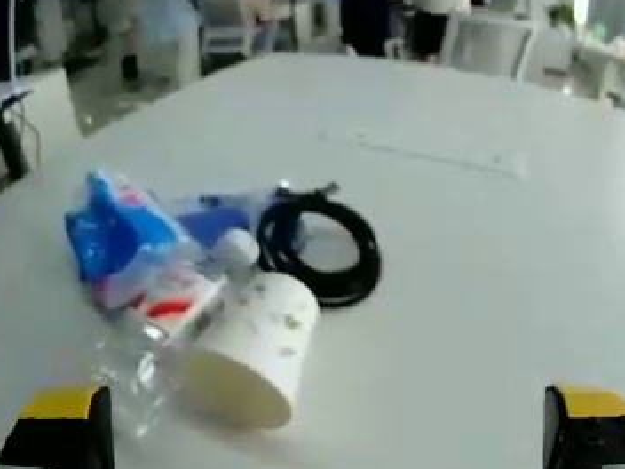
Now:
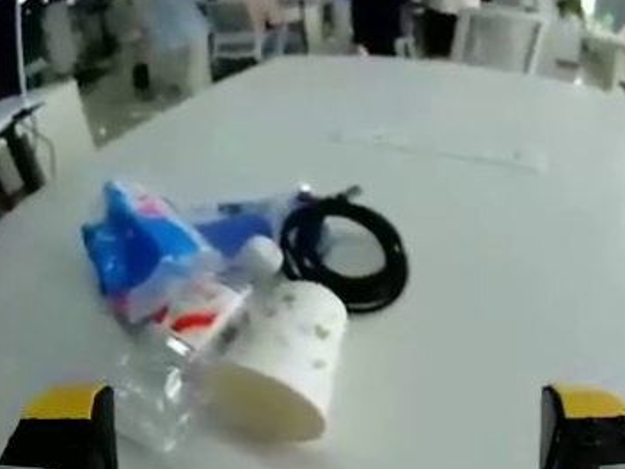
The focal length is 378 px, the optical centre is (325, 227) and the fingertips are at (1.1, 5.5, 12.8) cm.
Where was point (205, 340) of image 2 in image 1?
[179, 326]
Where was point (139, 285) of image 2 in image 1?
[118, 271]
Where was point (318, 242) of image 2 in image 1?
[294, 237]
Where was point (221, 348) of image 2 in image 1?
[194, 334]
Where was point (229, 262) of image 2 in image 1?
[207, 252]
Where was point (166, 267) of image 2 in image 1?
[144, 255]
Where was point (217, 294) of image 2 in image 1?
[193, 282]
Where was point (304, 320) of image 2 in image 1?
[275, 310]
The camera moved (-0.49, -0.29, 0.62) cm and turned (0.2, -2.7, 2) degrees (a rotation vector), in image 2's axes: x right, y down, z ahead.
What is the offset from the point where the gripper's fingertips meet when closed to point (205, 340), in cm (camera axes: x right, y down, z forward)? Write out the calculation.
Match in image 1: (179, 326)
Lens distortion: too large to triangulate
Depth by eye ≈ 20.4 cm
Right of the camera ≈ -6.9 cm
Down from the camera ≈ 6.5 cm
Offset = (right, down, depth) - fingertips = (-6.9, 6.5, 20.4) - (1.1, 5.5, 12.8) = (-8.0, 1.0, 7.6) cm
Between the fingers? no
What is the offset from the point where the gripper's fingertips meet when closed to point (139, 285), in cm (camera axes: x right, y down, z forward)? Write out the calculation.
Match in image 1: (118, 271)
Lens distortion: too large to triangulate
Depth by eye ≈ 25.4 cm
Right of the camera ≈ -13.8 cm
Down from the camera ≈ 4.2 cm
Offset = (right, down, depth) - fingertips = (-13.8, 4.2, 25.4) - (1.1, 5.5, 12.8) = (-14.9, -1.3, 12.6) cm
Between the fingers? no
